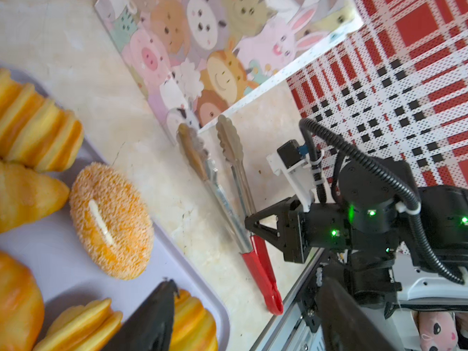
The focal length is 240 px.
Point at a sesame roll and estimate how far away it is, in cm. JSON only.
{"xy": [110, 220], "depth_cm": 21.5}
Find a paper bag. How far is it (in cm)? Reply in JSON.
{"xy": [209, 24], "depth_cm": 26.1}
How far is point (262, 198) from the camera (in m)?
0.461
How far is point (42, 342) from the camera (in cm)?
17.3
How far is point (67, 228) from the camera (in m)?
0.227
